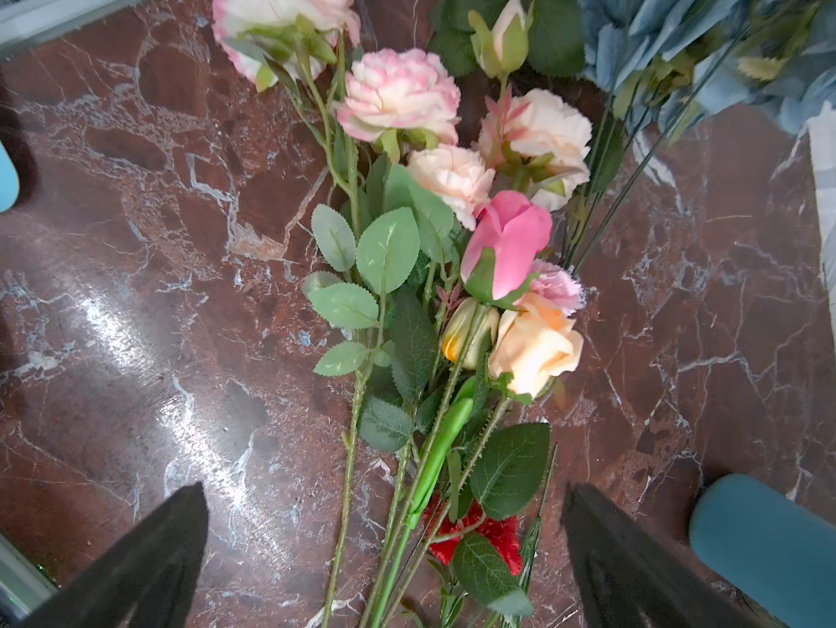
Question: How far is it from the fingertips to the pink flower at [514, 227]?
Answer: approx. 5.8 in

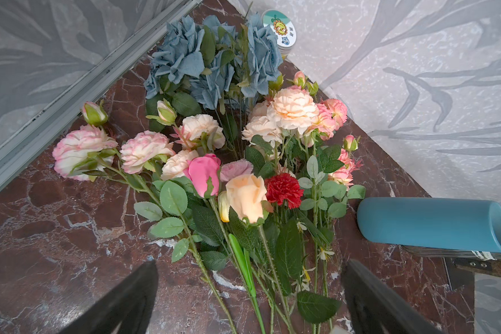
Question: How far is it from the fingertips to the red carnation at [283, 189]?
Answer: approx. 7.6 in

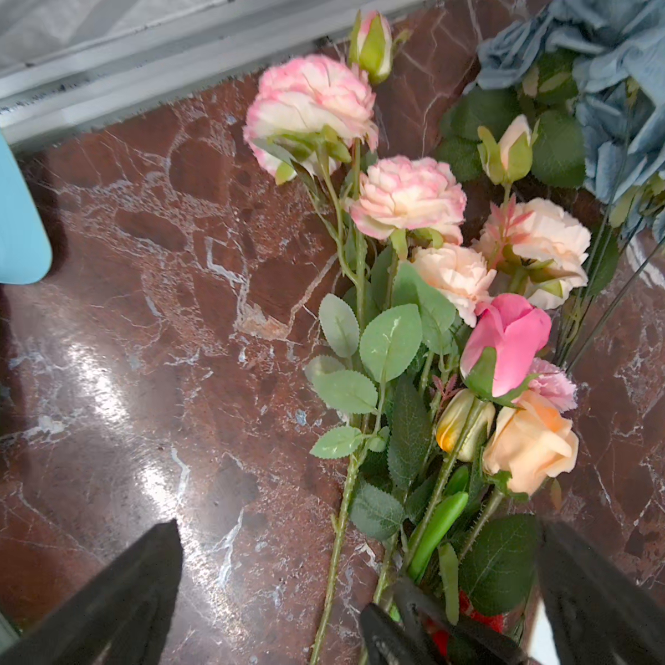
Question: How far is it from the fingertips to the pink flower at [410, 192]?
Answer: approx. 6.4 in

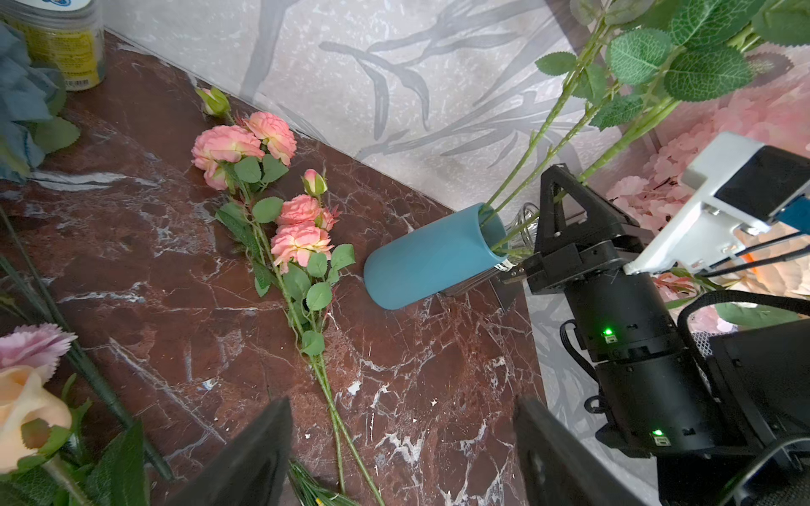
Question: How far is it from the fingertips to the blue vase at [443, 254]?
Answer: approx. 10.4 in

